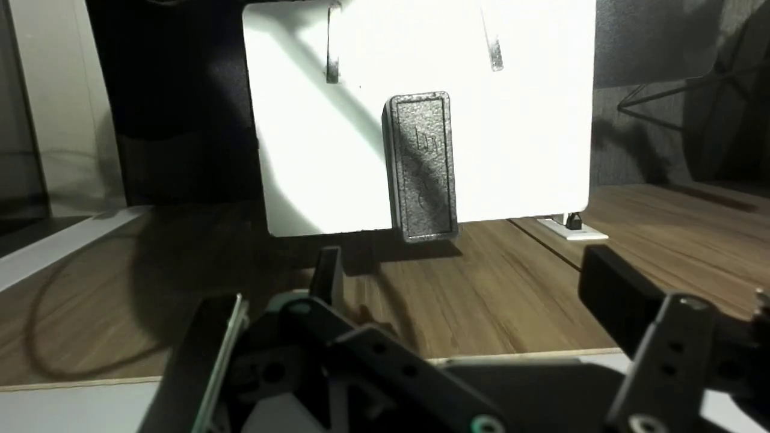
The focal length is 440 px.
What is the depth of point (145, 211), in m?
1.172
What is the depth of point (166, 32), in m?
0.402
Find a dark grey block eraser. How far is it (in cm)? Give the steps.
Pixel: (418, 112)
Opposite edges: (416, 94), (426, 240)
Apparent size = √((426 - 416)² + (240 - 94)²) = 146 px
Physical size ≈ 12.4 cm
Distance from the camera = focal length × physical size / apparent size = 440 × 12.4 / 146 = 37.4 cm
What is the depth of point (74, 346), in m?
0.517
